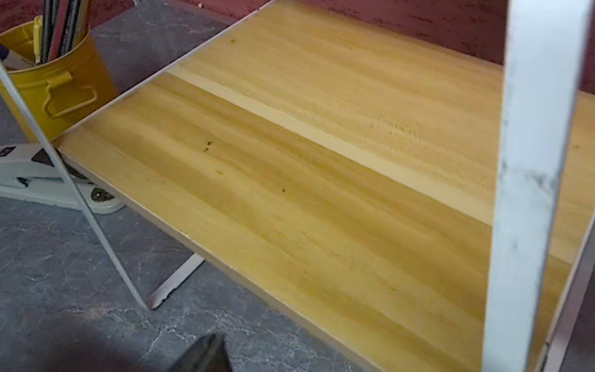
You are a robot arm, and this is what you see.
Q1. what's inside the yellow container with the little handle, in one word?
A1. pencils

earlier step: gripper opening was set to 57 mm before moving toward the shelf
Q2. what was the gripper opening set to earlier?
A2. 57 mm

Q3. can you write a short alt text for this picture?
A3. a wooden shelf with a white metal frame stands on a grey surface beside a yellow cup of pencils.

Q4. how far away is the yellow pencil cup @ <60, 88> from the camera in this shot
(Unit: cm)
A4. roughly 51.3 centimeters

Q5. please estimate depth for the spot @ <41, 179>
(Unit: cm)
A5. roughly 54.0 centimeters

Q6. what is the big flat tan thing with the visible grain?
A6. a wooden shelf board

